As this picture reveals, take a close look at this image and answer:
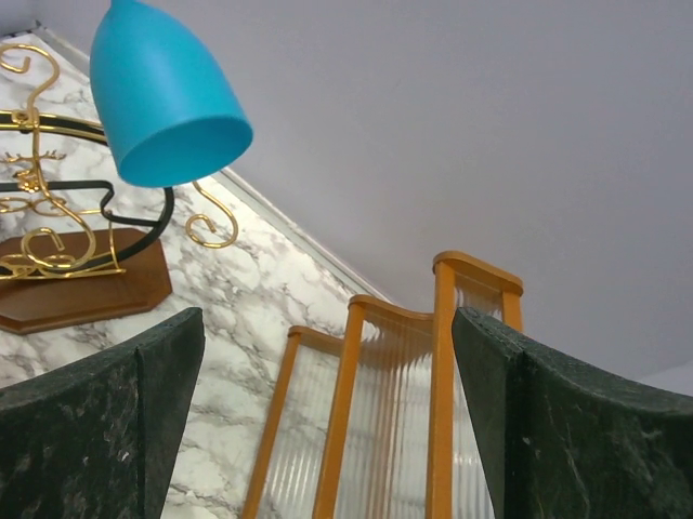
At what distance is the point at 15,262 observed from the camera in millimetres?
534

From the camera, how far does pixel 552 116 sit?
18.82 inches

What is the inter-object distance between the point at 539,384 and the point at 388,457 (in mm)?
589

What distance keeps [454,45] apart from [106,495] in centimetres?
52.5

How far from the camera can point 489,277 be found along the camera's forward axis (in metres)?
0.46

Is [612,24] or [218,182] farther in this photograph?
[218,182]

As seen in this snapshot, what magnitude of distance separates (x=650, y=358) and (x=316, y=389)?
0.48 metres

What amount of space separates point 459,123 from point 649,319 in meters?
0.36

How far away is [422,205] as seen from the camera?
63.4cm

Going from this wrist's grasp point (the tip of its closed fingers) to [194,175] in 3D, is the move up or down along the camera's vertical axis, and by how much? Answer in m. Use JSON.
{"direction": "up", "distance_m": 0.077}

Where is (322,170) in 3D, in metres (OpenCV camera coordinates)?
(-0.042, -0.147, 0.686)

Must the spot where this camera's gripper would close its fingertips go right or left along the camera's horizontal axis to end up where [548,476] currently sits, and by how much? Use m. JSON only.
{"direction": "right", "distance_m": 0.046}

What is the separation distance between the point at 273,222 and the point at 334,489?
47.3 centimetres

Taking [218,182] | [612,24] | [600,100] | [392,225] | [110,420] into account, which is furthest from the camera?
[218,182]

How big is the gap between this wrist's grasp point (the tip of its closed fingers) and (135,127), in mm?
163

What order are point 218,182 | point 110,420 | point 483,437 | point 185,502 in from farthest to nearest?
1. point 218,182
2. point 185,502
3. point 483,437
4. point 110,420

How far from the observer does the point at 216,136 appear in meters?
0.28

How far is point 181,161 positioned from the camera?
284 millimetres

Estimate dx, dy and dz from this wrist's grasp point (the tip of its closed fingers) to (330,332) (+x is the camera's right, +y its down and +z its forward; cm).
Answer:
(-2.2, 9.7, 54.5)

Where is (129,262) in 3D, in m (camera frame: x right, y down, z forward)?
(-0.311, 0.001, 0.602)

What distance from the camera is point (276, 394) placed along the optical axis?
1.933 feet

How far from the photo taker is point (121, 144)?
0.23m

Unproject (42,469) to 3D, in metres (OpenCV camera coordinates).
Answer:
(-0.049, 0.034, 0.068)

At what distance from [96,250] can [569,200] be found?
0.62 meters

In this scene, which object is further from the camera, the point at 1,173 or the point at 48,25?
the point at 48,25

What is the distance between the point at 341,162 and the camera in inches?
25.95
